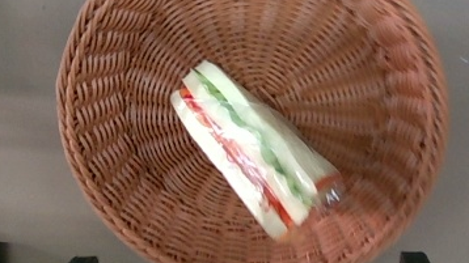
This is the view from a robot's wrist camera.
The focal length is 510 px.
Q: What is the full left/right, up/down, forward/back move of the jaws toward the basket at pixel [125, 43]? Answer in a sentence.
A: The arm brings its fingertips to the basket at pixel [125, 43] by translating the gripper 113 mm left, 37 mm up and 251 mm forward.
Q: Looking at this frame, how far are the fingertips from the sandwich at pixel [256, 166]? Answer in a sentence.
A: The gap between the jaw tips and the sandwich at pixel [256, 166] is about 180 mm.
